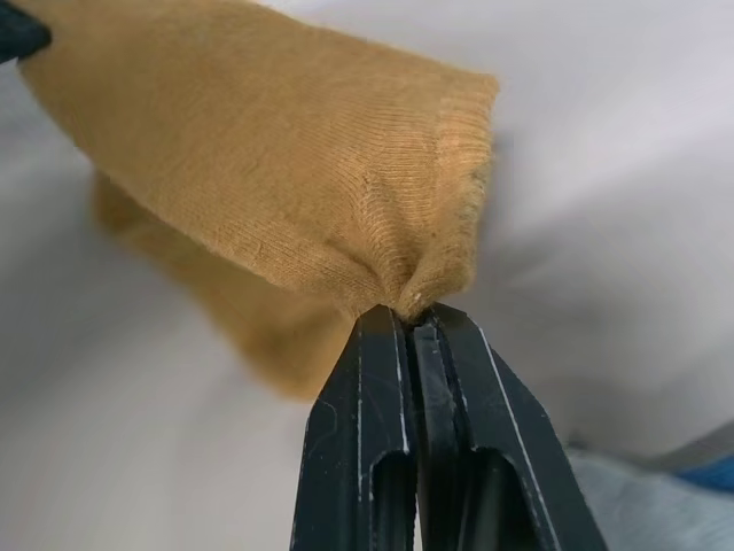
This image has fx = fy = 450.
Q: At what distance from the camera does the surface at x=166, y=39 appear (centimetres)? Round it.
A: Its depth is about 14 centimetres.
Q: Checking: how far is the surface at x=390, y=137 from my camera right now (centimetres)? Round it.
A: 11 centimetres.
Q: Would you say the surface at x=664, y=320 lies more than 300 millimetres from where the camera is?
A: no
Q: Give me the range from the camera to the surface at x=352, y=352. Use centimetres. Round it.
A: 7 centimetres.
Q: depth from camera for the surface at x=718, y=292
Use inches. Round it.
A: The surface at x=718, y=292 sits about 5 inches away.
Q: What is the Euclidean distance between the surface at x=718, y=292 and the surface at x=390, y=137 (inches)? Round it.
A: My estimate is 4 inches.
